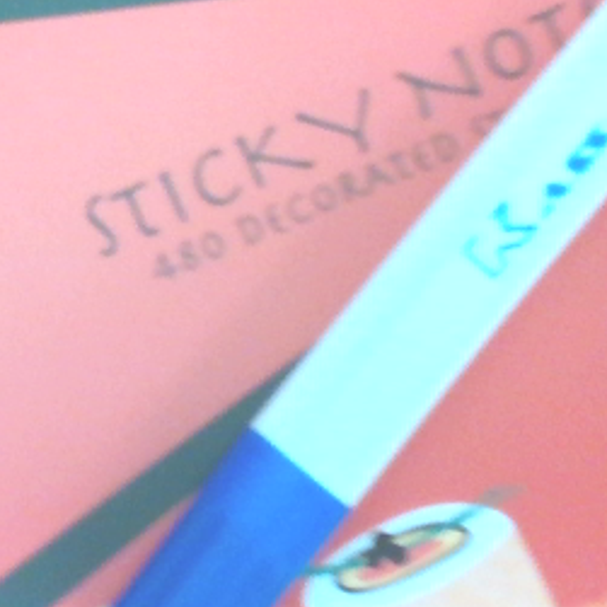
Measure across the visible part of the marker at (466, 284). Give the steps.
Actual size ≈ 1.5 cm
Endpoints: (406, 235), (507, 318)
Apparent size = √((507 - 406)² + (318 - 235)²) = 131 px
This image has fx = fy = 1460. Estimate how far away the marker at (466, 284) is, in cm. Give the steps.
Depth = focal length × actual size / apparent size = 1460 × 1.5 / 131 = 16.7 cm
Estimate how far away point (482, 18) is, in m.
0.188
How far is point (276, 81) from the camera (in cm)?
18.9
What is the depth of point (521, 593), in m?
0.179
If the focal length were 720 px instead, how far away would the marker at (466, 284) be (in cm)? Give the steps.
Depth = focal length × actual size / apparent size = 720 × 1.5 / 131 = 8.2 cm
